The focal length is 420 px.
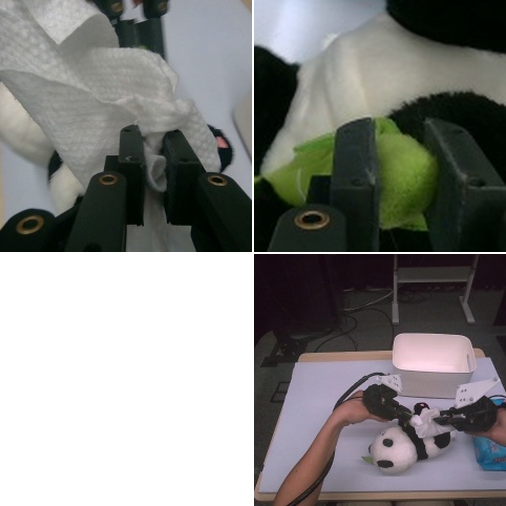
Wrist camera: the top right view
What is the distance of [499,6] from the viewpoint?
0.395 ft

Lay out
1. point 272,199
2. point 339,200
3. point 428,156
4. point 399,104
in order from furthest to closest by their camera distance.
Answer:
point 399,104, point 272,199, point 428,156, point 339,200

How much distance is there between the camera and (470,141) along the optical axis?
9.7 centimetres

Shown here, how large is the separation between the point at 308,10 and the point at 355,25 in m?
0.036

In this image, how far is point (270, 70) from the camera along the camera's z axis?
0.163m

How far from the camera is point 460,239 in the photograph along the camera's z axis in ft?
0.264

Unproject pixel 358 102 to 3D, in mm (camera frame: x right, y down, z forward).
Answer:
(-8, -8, 150)

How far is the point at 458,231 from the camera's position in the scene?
80mm

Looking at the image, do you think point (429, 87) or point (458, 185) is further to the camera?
point (429, 87)

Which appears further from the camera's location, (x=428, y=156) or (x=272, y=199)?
(x=272, y=199)

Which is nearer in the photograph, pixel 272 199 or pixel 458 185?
pixel 458 185

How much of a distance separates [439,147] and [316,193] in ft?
0.098

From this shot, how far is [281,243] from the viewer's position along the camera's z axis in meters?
0.064

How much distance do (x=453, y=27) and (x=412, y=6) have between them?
0.014m

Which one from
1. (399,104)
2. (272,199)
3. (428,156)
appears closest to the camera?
(428,156)

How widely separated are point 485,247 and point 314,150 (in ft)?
0.242

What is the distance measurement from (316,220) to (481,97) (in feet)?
0.288

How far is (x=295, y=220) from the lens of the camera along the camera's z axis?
0.070m

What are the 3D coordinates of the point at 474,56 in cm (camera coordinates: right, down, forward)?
(3.1, -2.3, 14.0)

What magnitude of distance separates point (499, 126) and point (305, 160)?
0.065 metres

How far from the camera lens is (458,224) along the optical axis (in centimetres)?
8.0

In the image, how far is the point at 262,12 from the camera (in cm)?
30.3

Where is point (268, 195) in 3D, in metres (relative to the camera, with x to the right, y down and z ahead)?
(-0.035, 0.022, 0.129)
